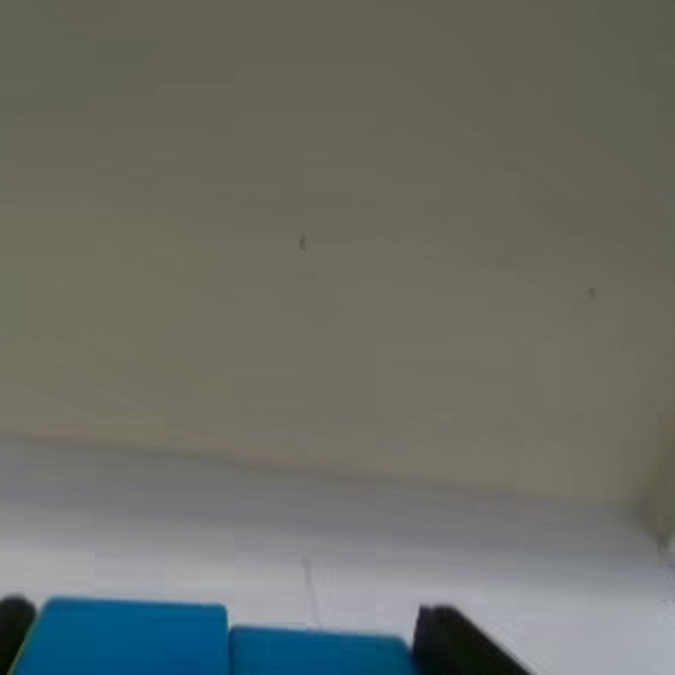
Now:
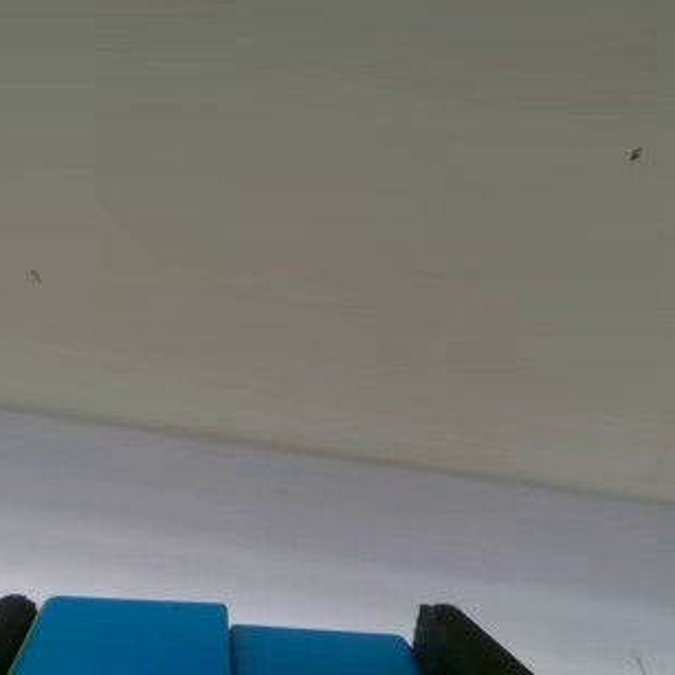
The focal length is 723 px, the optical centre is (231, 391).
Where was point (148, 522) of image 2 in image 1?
[0, 515]
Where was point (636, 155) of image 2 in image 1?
[321, 259]
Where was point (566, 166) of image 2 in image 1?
[276, 267]
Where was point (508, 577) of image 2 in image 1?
[253, 540]
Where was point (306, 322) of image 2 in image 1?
[112, 370]
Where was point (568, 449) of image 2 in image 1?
[302, 453]
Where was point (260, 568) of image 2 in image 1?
[80, 542]
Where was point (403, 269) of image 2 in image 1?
[176, 334]
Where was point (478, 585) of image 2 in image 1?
[231, 546]
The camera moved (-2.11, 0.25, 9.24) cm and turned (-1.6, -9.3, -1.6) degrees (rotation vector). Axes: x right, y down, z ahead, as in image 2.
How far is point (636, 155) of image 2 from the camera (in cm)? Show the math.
Same point in image 1: (321, 259)
Lens distortion: small
With the camera's turn undone = (321, 259) rotated by (1.6, 9.3, 1.6) degrees = (449, 237)
Shift in x = 449 − 636 = -187 px
Pixels from centre = 449 − 231 = 218 px
Depth = (focal length × move right − pixels from centre × move ahead) ÷ shift = (723 × (-2.11) − 218 × 9.24) ÷ (-187) = (-1525.53 − 2014.32) ÷ (-187) = -3539.85 ÷ (-187) = 18.9 cm
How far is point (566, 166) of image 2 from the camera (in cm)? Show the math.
Same point in image 1: (276, 267)
Lens distortion: small
With the camera's turn undone = (276, 267) rotated by (1.6, 9.3, 1.6) degrees = (401, 246)
Shift in x = 401 − 566 = -165 px
Pixels from centre = 401 − 231 = 170 px
Depth = (focal length × move right − pixels from centre × move ahead) ÷ shift = (723 × (-2.11) − 170 × 9.24) ÷ (-165) = (-1525.53 − 1570.8) ÷ (-165) = -3096.33 ÷ (-165) = 18.8 cm
